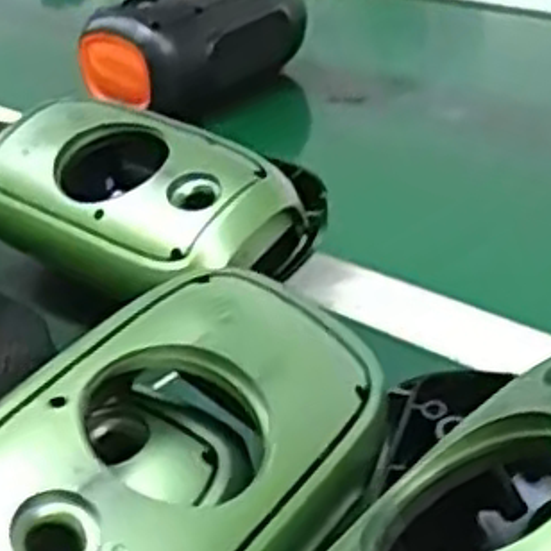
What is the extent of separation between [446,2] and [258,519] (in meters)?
0.664

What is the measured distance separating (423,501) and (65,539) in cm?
9.2

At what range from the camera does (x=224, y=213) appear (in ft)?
1.415

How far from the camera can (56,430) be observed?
271mm

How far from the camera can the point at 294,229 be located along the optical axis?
0.472m

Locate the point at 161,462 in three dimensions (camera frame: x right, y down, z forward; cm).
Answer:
(-3.4, 5.6, 30.3)

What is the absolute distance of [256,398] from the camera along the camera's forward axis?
0.968ft

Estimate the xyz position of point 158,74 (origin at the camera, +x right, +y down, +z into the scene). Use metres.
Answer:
(-0.076, -0.130, 0.681)

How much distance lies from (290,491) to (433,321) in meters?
0.220

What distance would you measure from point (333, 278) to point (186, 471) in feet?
0.665

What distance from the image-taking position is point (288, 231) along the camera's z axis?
1.534 feet

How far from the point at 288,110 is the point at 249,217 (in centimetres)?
33.2

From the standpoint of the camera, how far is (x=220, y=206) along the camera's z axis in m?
0.433

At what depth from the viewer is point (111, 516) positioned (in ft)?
0.826

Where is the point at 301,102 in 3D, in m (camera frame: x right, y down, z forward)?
(0.018, -0.122, 0.755)

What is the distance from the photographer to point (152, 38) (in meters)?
0.653

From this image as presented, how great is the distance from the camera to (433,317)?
0.487 m

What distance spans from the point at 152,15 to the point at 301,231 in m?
0.261
